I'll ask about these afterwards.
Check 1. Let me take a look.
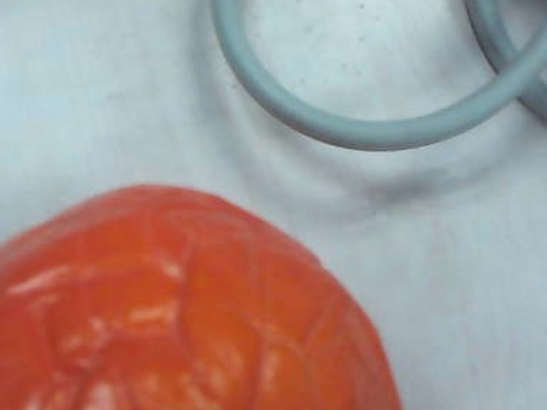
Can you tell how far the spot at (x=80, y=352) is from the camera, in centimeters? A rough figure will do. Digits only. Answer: 7
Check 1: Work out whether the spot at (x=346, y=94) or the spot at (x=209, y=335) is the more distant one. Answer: spot at (x=346, y=94)
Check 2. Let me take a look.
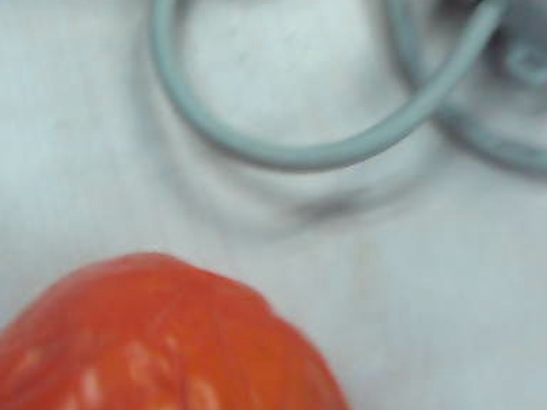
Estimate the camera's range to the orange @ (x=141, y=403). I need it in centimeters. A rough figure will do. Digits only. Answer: 9
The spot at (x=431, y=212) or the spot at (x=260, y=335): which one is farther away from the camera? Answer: spot at (x=431, y=212)
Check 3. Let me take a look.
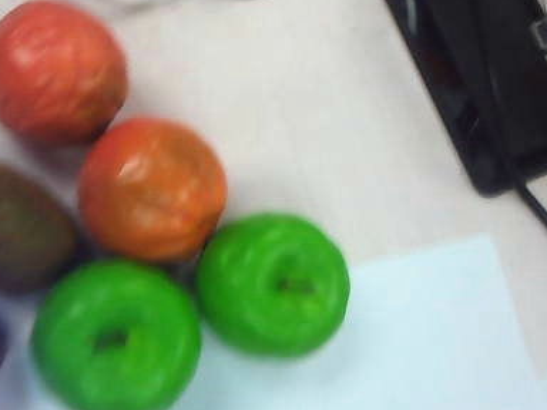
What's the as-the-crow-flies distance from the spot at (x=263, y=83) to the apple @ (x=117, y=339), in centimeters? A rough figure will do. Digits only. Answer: 19
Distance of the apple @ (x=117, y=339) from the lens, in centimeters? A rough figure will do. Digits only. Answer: 28
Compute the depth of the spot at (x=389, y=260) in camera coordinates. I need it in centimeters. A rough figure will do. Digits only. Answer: 41
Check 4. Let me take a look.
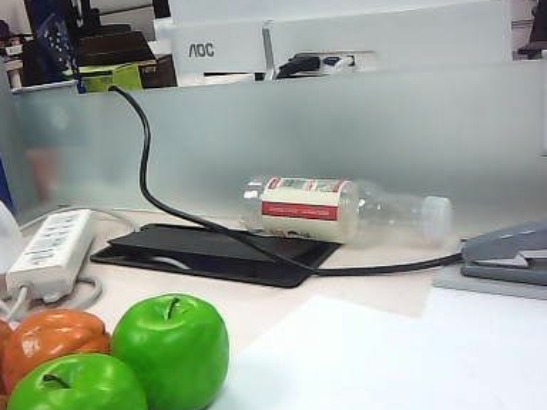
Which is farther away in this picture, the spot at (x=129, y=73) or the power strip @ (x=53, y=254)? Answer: spot at (x=129, y=73)
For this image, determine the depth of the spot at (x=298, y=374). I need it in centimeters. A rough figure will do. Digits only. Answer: 46
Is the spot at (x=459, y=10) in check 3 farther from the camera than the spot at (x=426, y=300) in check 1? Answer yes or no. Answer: yes
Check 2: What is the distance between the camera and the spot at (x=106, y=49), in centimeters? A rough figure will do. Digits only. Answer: 17
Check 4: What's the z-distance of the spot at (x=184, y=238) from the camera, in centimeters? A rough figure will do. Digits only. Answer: 72
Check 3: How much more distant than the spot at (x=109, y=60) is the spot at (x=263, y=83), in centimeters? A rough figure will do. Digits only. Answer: 9
